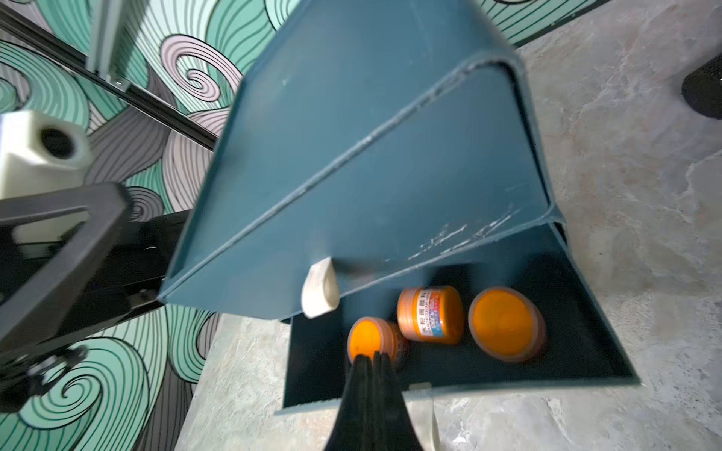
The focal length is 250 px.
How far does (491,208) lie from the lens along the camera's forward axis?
3.53 inches

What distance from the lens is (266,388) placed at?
39.7 cm

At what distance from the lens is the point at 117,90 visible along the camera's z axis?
21.87 inches

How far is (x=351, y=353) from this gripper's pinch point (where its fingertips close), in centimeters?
12.2

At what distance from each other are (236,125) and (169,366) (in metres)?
0.639

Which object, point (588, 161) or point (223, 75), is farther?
point (223, 75)

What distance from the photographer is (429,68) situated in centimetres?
6.8

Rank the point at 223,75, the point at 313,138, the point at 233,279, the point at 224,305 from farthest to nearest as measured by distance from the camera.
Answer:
1. the point at 223,75
2. the point at 224,305
3. the point at 233,279
4. the point at 313,138

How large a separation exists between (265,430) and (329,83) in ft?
1.460

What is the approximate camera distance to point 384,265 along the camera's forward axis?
0.399 feet

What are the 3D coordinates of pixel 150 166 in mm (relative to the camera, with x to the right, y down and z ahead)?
(-515, -126, 603)

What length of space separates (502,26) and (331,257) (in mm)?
404

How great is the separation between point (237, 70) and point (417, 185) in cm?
57.1

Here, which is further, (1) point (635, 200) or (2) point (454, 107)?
(1) point (635, 200)

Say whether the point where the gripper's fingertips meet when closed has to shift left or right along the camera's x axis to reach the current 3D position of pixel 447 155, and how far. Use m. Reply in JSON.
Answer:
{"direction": "right", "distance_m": 0.022}

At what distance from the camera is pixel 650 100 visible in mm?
214

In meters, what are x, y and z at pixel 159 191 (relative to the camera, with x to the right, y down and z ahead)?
(-0.500, -0.070, 0.609)

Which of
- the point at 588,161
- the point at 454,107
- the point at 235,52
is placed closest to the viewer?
the point at 454,107

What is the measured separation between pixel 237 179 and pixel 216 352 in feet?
1.872

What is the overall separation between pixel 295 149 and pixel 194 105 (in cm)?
67.0

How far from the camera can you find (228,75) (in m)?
0.517

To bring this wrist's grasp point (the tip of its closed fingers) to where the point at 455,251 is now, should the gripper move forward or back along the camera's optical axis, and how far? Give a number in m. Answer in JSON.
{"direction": "forward", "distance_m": 0.019}

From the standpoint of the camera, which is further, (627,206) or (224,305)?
(627,206)

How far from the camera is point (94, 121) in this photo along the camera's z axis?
0.540 meters

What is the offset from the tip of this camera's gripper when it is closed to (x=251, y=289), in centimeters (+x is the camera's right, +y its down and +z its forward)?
(-6.3, -1.7, 4.1)

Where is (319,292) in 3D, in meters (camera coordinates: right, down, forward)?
(-0.019, 0.026, 0.102)

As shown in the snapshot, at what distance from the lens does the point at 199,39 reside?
0.458 metres
